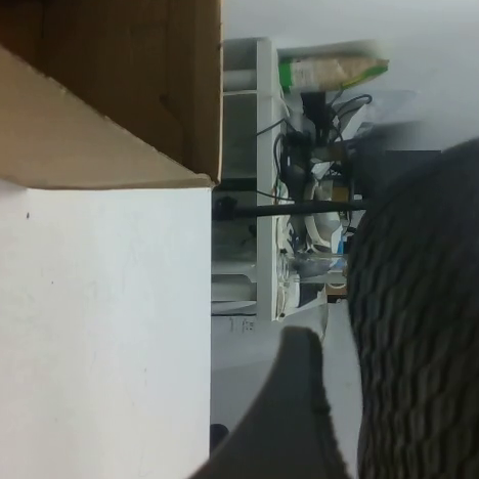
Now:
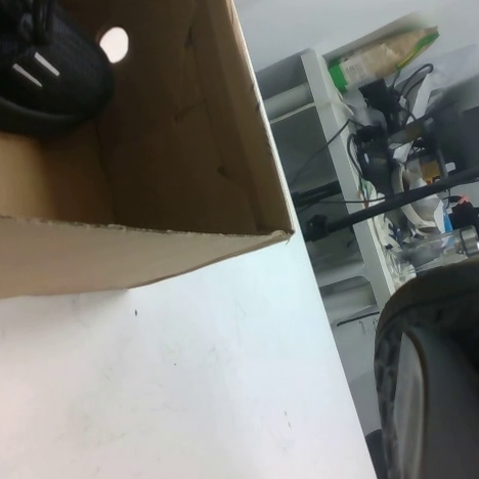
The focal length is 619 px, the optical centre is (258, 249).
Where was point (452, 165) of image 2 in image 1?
[360, 196]
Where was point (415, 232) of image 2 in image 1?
[309, 247]
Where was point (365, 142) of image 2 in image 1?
[292, 146]
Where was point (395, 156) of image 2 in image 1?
[313, 170]
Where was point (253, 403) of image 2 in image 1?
[117, 349]
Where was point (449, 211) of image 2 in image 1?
[345, 239]
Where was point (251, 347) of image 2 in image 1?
[131, 294]
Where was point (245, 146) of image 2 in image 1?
[196, 81]
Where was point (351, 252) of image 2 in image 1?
[244, 250]
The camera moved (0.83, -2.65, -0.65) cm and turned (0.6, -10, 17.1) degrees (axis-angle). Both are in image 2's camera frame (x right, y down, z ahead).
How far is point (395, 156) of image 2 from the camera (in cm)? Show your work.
Same point in image 1: (313, 170)
Lens distortion: small
Without the rotation = (313, 170) rotated by (-0.6, 10, -17.1) degrees = (397, 145)
Parallax in y = 145 - 156 = -11 px
Pixels from centre = 145 - 249 = -104 px
Depth = (focal length * move down - pixels from centre * move ahead) / parallax = (619 * (-2.65) - (-104) * (-0.65)) / (-11) = (-1640.35 - 67.6) / (-11) = -1707.95 / (-11) = 155.3 cm
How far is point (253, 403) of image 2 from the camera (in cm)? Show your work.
Same point in image 1: (117, 349)
Lens distortion: small
Without the rotation = (117, 349) rotated by (-0.6, 10, -17.1) degrees = (261, 374)
Parallax in y = 374 - 403 = -29 px
Pixels from centre = 374 - 249 = 125 px
Depth = (focal length * move down - pixels from centre * move ahead) / parallax = (619 * (-2.65) - 125 * (-0.65)) / (-29) = (-1640.35 - (-81.25)) / (-29) = -1559.1 / (-29) = 53.8 cm
